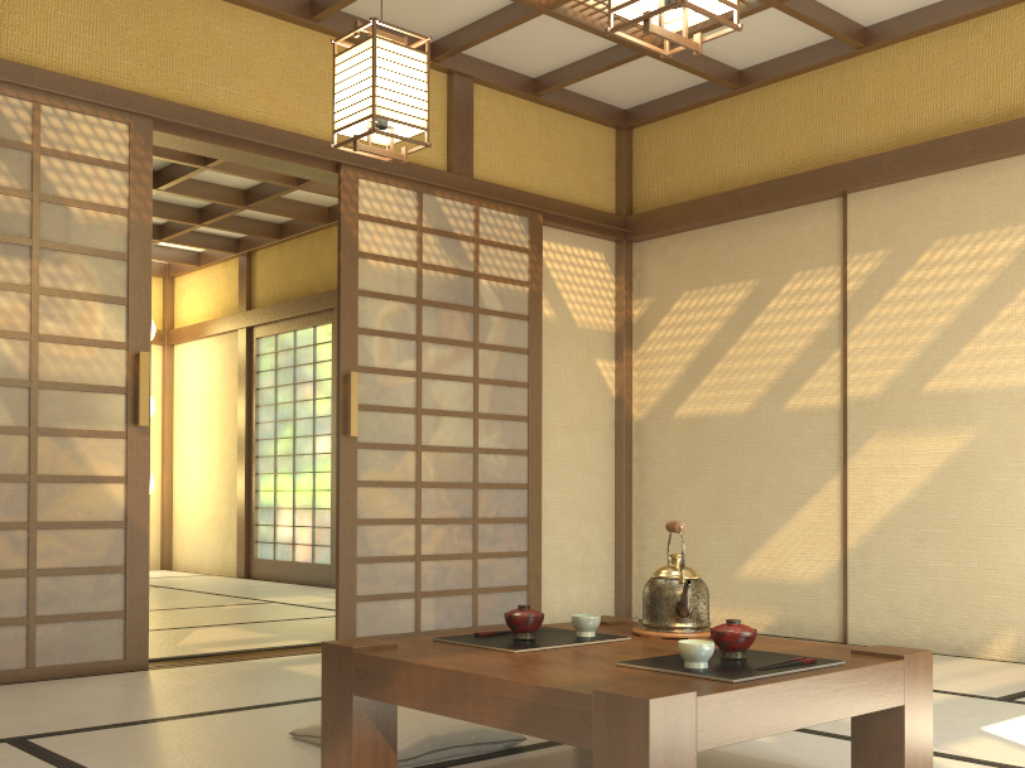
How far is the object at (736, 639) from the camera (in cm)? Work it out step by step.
Endpoints: (710, 633), (757, 633)
Real size: about 10.2 cm
Size in pixels = 757 - 710 = 47 px
Focal length: about 1120 px
Depth = focal length * real size / size in pixels = 1120 * 10.2 / 47 = 243.1 cm
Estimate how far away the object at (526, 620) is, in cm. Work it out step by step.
Endpoints: (504, 618), (544, 618)
Real size: about 9.8 cm
Size in pixels = 544 - 504 = 40 px
Depth = focal length * real size / size in pixels = 1120 * 9.8 / 40 = 274.4 cm
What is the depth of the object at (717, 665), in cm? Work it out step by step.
Endpoints: (640, 668), (841, 660)
Real size: about 42.7 cm
Size in pixels = sqrt((841 - 640)^2 + (668 - 660)^2) = 201 px
Depth = focal length * real size / size in pixels = 1120 * 42.7 / 201 = 237.9 cm
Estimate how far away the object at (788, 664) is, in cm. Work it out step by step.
Endpoints: (760, 669), (816, 659)
Real size: about 11.8 cm
Size in pixels = sqrt((816 - 760)^2 + (669 - 659)^2) = 57 px
Depth = focal length * real size / size in pixels = 1120 * 11.8 / 57 = 231.9 cm
